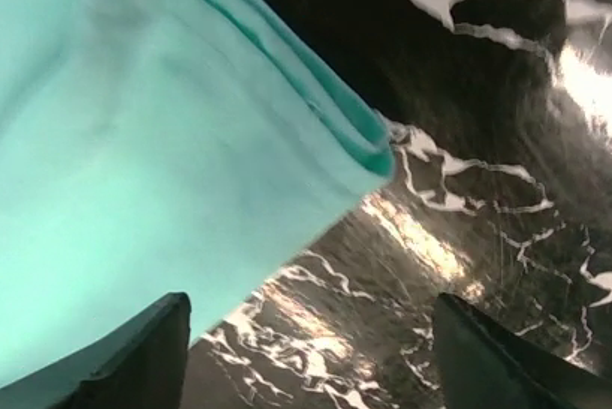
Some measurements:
Which way is the cloth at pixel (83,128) from the fingertips, left or right, and how far?
Answer: 72 millimetres left, roughly.
How far does the hand need to go straight ahead to be even with the cloth?
Answer: The cloth is 64 millimetres ahead.
